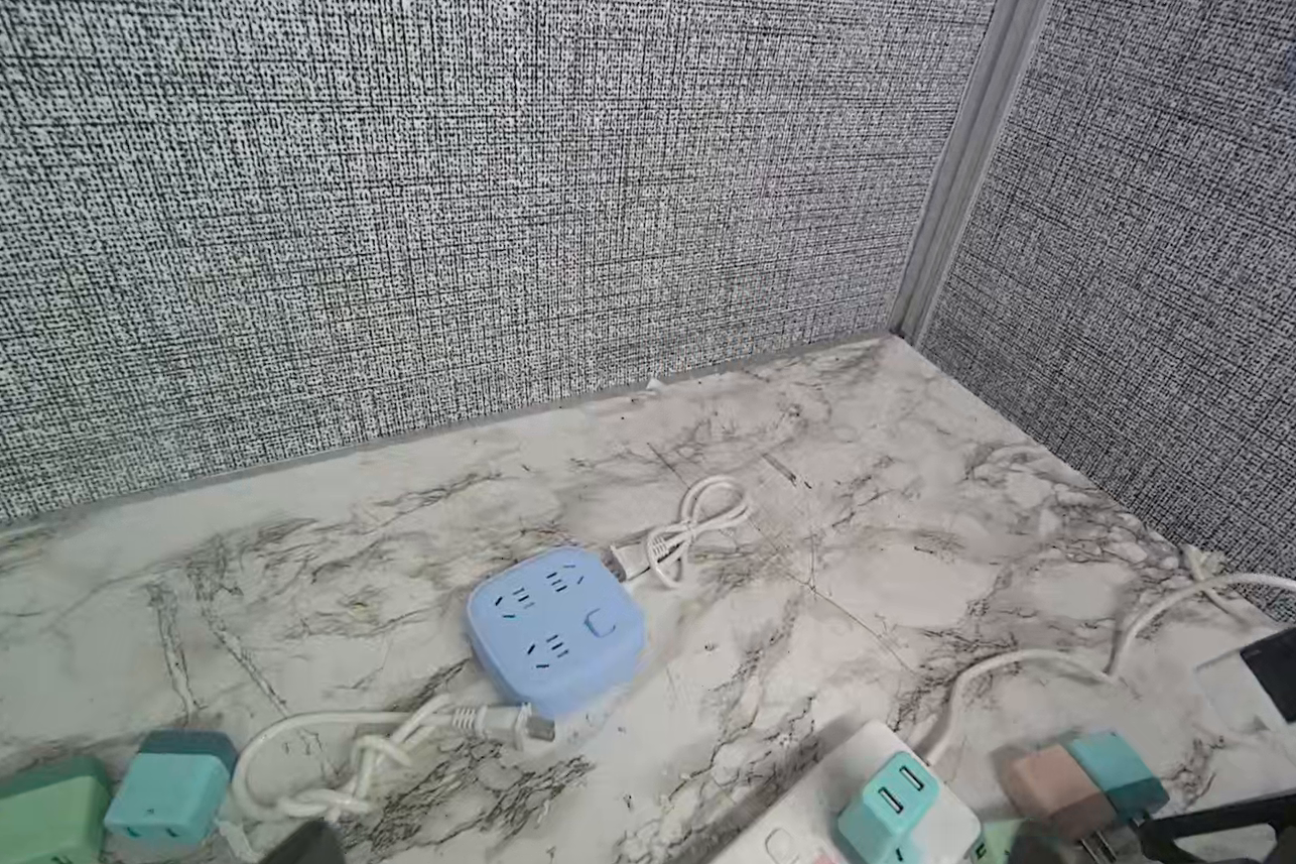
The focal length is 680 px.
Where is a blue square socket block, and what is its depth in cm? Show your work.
Pixel: (554, 619)
Endpoints: (486, 670), (625, 591)
Size in the image = sqrt((625 - 486)**2 + (670 - 591)**2) = 160 px
True size ~ 9.7 cm
Depth = focal length * true size / size in the image = 680 * 9.7 / 160 = 41.2 cm
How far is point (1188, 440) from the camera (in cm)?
63.4
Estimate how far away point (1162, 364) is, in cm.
63.9
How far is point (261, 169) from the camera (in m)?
0.445
